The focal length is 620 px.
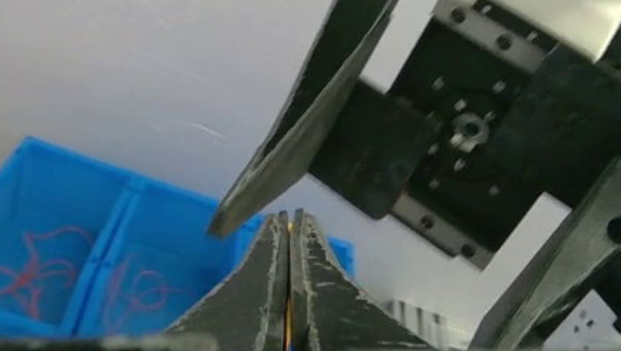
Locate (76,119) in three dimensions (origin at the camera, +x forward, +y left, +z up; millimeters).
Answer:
(870, 334, 80)

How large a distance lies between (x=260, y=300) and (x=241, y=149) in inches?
31.08

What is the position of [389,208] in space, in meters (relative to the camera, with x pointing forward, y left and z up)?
(0.262, -0.033, -0.014)

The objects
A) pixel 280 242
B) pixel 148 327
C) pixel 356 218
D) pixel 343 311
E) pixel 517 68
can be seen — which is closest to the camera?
pixel 343 311

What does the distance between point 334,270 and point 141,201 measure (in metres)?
0.750

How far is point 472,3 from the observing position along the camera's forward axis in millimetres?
246

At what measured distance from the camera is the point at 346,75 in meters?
0.227

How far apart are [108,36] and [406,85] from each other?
64.1cm

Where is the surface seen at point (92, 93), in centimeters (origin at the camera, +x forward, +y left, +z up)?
(84.7, 30.3, 11.4)

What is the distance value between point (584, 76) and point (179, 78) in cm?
67.1

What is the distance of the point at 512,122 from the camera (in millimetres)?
232

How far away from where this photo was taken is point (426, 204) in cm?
26.3

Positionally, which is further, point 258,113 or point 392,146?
point 258,113

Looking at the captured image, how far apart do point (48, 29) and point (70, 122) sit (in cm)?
13.8

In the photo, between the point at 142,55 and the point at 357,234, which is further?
the point at 357,234

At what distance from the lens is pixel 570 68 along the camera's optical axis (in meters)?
0.219

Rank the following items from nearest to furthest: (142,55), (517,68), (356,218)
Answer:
(517,68), (142,55), (356,218)

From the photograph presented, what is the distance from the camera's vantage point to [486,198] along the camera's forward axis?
0.258 meters

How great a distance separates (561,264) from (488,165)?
6.3cm

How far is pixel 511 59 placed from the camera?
0.767 ft

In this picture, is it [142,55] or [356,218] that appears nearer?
[142,55]

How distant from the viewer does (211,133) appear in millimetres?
865

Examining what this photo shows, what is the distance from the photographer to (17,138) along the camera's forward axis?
2.936ft
